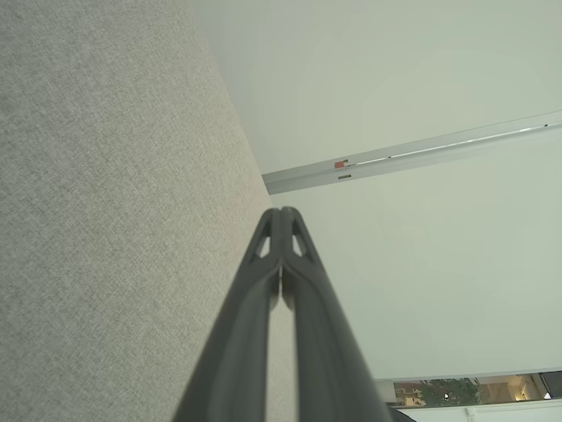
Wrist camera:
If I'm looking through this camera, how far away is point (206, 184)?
30.4 centimeters
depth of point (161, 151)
24.4 centimeters
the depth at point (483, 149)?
68.8 centimeters
